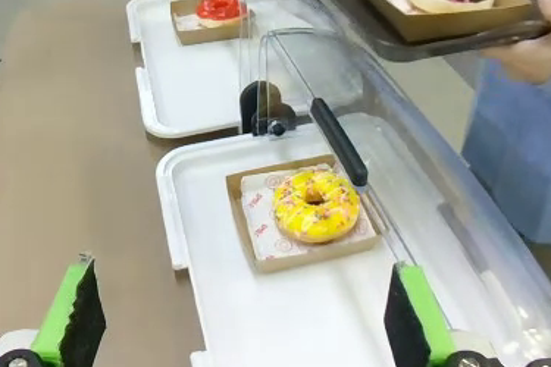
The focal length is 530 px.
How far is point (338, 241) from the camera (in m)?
0.541
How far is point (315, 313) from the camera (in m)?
0.483
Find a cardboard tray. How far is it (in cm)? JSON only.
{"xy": [334, 250], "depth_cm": 52.7}
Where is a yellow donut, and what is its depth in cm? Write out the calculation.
Pixel: (315, 204)
Opposite edges: (274, 206), (359, 206)
Apparent size = 359 - 274 = 85 px
Actual size ≈ 9.1 cm
Depth = focal length · actual size / apparent size = 530 · 9.1 / 85 = 56.7 cm
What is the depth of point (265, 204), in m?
0.597
